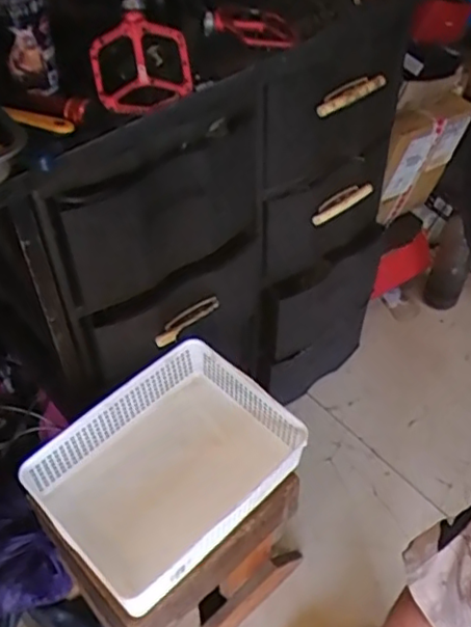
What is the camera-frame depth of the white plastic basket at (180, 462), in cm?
92.0
